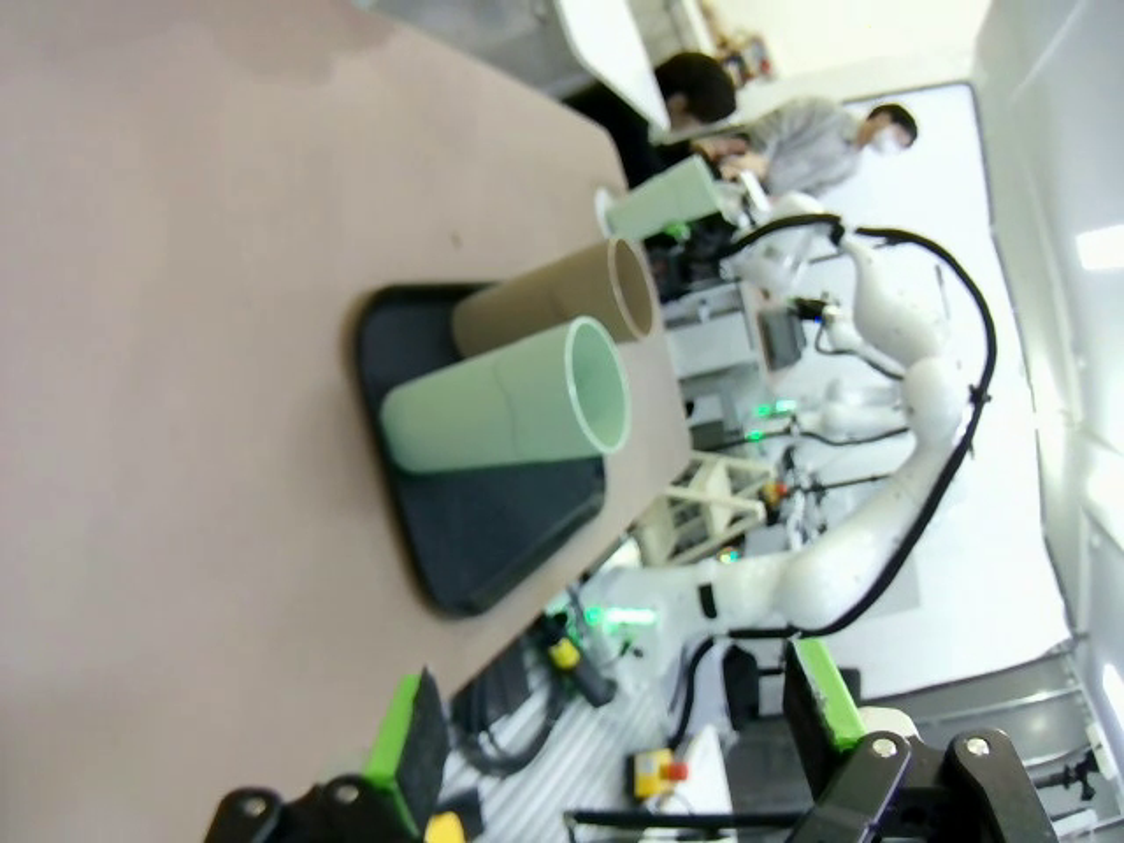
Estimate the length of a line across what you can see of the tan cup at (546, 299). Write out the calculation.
Real size ~ 17.2 cm
Endpoints: (453, 313), (651, 285)
Apparent size = sqrt((651 - 453)**2 + (313 - 285)**2) = 200 px
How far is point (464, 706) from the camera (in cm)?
66.8
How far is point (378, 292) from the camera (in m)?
0.454
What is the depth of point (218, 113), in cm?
33.9
